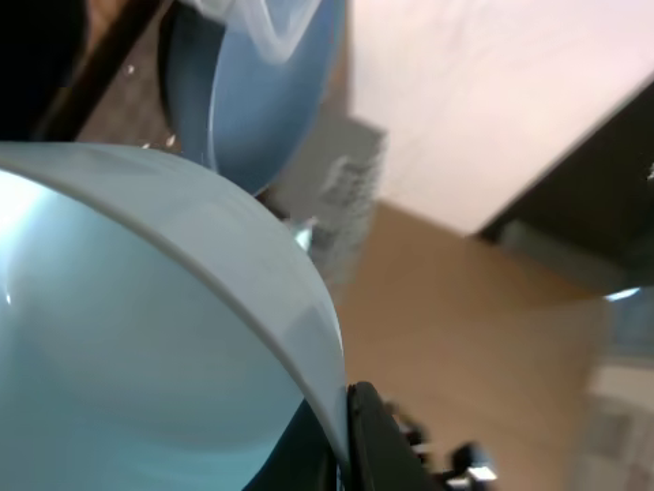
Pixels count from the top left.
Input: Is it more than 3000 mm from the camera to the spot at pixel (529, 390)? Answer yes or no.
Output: no
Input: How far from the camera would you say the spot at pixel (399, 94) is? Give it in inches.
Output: approx. 27.9 in
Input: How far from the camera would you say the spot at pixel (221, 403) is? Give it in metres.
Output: approx. 0.144 m
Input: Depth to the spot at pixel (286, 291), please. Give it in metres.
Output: approx. 0.085 m
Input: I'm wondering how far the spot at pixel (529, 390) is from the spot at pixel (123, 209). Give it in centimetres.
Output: approx. 127.6 cm
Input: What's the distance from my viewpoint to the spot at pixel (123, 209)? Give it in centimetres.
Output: approx. 6.5 cm
